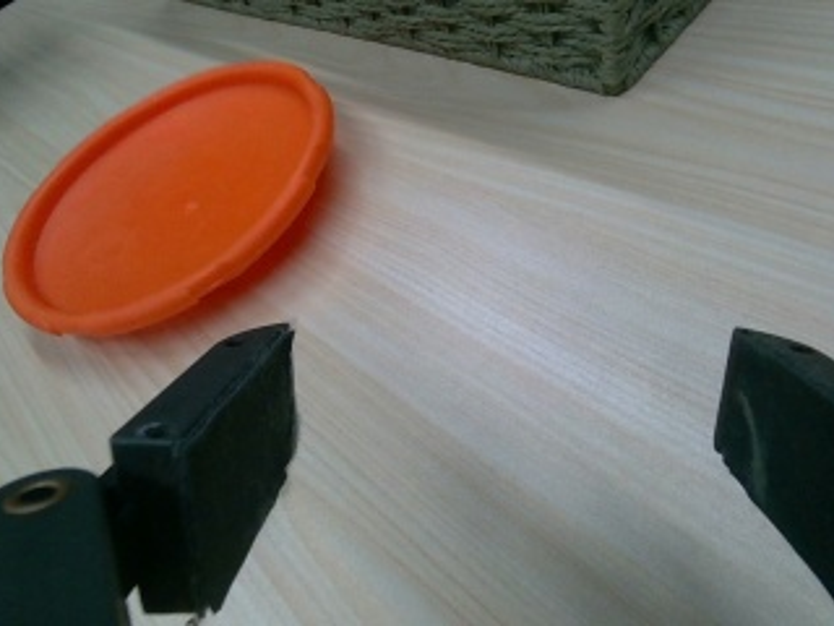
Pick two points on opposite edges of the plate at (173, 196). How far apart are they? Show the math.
Physical size ≈ 14.6 cm
Edge pixels: (12, 303), (332, 102)
Apparent size = √((332 − 12)² + (303 − 102)²) = 378 px
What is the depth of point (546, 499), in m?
0.139
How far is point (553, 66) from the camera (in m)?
0.226
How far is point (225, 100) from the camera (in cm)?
26.9
